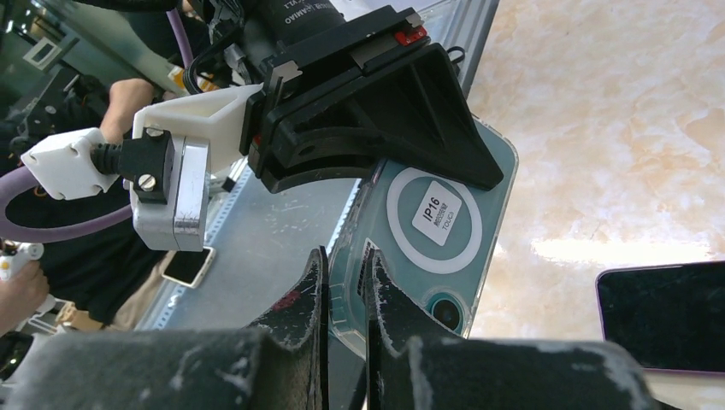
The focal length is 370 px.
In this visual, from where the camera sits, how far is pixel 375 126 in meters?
0.16

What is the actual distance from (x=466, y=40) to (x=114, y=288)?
107.7 cm

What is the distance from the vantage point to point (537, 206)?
35.4cm

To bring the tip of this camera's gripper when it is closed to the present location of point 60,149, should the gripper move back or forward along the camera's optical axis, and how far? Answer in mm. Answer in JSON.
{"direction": "back", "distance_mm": 37}

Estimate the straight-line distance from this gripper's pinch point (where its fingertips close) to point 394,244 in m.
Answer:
0.03

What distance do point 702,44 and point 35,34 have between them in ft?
16.15

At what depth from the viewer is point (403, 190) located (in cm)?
17.9

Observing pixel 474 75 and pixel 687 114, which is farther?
pixel 474 75

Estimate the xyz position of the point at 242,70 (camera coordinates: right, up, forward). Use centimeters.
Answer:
(-5.9, 6.7, 18.0)

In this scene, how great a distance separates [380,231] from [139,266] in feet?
3.57

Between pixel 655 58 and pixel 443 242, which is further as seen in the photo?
pixel 655 58

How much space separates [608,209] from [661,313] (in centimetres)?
9.5

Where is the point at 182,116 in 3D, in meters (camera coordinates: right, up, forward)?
(-0.067, 0.034, 0.136)

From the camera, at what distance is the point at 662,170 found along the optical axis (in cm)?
30.0

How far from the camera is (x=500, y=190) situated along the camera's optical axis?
0.654 feet

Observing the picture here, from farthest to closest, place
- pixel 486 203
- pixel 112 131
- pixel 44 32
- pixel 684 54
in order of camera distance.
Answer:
pixel 44 32 → pixel 112 131 → pixel 684 54 → pixel 486 203

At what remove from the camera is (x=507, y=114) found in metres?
0.44

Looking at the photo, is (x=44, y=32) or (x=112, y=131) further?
(x=44, y=32)

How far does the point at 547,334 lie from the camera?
0.29 metres

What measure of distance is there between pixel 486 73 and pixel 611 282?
1.112ft

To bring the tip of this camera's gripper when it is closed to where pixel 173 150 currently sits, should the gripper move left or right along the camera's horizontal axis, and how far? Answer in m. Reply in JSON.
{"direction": "left", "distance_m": 0.065}

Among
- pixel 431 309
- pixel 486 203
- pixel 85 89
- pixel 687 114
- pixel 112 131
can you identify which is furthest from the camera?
pixel 85 89

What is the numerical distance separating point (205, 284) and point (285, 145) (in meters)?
0.59

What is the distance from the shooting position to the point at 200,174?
138 mm

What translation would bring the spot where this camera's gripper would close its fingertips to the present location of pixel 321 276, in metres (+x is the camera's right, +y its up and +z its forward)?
(-0.009, 0.000, -0.039)

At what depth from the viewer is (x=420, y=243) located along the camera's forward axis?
0.574ft

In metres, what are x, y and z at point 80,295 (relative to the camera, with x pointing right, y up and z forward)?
(-0.793, -0.248, 1.026)
